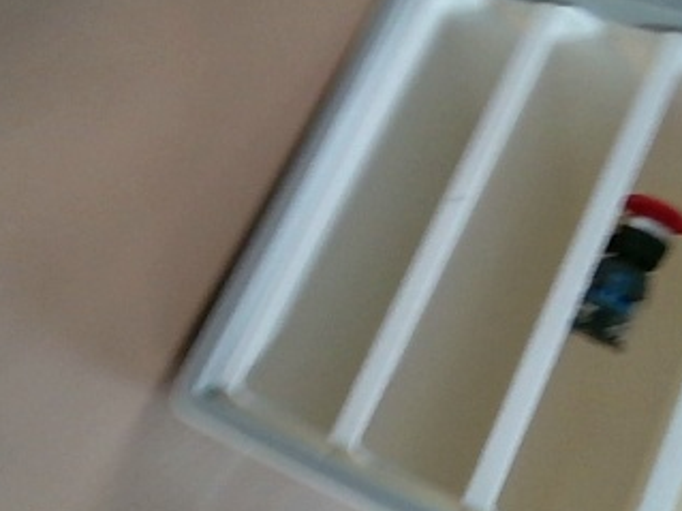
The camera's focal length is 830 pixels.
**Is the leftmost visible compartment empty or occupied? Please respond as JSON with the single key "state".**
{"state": "empty"}

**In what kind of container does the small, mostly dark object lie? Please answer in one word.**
Tray

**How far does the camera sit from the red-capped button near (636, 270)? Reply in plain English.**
Approximately 40.6 cm.

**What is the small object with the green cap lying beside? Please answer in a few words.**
Its cap is red, not green; it lies beside a white divider.

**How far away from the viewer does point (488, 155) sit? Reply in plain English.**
40.6 cm.

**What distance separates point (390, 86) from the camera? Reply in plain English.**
43.8 cm or so.

